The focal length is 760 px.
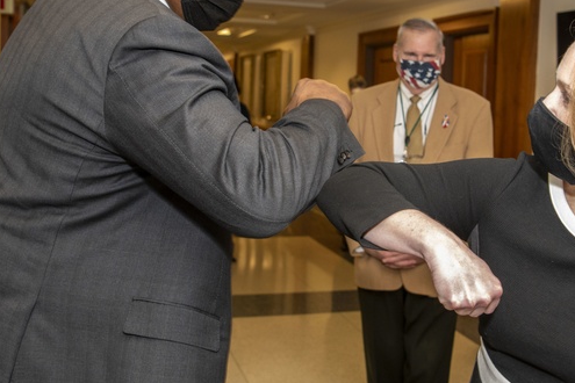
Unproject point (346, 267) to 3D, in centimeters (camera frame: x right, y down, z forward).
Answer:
(55, 70, 697)

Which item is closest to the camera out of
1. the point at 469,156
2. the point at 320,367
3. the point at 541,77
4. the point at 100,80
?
the point at 100,80

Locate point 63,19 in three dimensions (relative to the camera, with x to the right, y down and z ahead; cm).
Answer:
(-34, -27, 119)

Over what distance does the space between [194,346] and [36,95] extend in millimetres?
455

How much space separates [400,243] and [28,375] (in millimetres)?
620

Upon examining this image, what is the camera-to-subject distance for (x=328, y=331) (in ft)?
16.3

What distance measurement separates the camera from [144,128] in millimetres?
1075

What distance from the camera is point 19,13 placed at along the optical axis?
9487 mm

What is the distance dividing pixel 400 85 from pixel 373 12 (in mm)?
7119

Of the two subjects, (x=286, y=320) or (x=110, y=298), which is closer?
(x=110, y=298)

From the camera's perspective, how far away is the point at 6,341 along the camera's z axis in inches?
48.7

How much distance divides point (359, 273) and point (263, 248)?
4.87 m

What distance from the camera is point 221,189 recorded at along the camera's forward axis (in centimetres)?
106

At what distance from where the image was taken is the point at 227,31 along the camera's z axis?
14997 millimetres

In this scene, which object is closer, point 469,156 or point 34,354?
point 34,354

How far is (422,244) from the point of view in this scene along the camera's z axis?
1144mm

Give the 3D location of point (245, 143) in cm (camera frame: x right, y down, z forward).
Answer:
(-6, -7, 106)

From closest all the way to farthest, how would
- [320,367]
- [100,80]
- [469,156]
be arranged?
[100,80]
[469,156]
[320,367]

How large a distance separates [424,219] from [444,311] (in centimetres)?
183

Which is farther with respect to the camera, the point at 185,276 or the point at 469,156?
the point at 469,156

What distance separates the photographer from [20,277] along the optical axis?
1.22 metres

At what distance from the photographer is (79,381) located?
1.23 metres

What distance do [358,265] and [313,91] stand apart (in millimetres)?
1776
